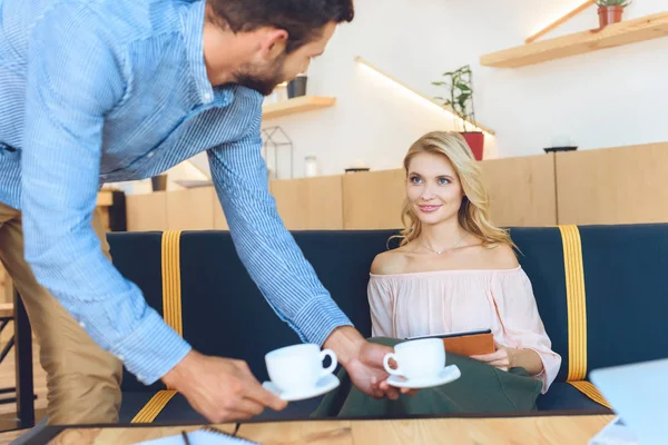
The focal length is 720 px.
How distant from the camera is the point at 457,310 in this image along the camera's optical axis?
6.79ft

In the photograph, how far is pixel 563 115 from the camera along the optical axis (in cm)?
347

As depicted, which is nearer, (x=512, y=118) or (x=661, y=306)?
(x=661, y=306)

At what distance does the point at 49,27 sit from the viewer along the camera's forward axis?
3.32 ft

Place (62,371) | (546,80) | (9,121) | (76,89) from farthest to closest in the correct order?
(546,80) > (62,371) > (9,121) > (76,89)

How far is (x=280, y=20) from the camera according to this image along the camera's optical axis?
1.08 meters

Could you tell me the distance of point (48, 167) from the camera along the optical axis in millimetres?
978

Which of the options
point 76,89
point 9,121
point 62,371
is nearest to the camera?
point 76,89

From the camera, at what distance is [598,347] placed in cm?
204

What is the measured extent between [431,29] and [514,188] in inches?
59.5

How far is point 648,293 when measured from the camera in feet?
6.64

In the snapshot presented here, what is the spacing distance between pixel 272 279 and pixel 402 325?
735 millimetres

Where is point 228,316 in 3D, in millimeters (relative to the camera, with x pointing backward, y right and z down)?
(-2115, -309, 276)

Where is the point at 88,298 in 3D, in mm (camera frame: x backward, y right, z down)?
(-999, -340, 106)

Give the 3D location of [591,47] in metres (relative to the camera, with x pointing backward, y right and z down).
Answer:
(-3.23, 1.16, -0.79)

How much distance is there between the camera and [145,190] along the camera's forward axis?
6590mm

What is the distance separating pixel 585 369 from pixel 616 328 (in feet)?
0.48

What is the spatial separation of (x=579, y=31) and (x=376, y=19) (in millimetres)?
1763

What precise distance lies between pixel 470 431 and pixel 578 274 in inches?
45.8

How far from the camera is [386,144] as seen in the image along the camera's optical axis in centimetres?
466

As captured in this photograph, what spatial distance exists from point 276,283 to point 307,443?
1.64ft

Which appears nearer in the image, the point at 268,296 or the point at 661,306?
the point at 268,296

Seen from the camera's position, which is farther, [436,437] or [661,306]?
[661,306]
